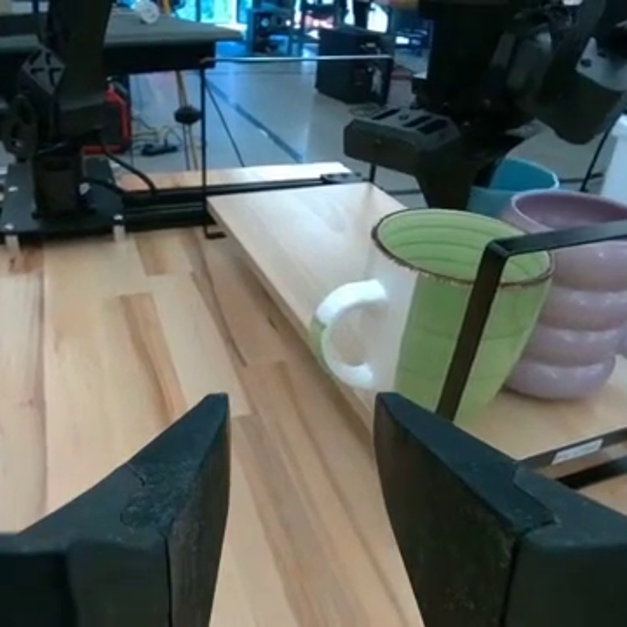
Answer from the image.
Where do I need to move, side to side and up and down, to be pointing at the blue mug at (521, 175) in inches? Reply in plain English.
Shift it 7.0 inches right and 0.4 inches up.
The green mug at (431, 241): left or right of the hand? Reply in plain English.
Confirmed: right.
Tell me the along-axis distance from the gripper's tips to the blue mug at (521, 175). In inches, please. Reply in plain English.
Looks like 12.3 inches.
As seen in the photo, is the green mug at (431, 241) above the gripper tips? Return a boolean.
True.
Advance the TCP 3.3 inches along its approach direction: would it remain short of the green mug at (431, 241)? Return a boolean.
True
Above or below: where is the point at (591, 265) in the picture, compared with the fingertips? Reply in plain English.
The point at (591, 265) appears above the fingertips in the picture.
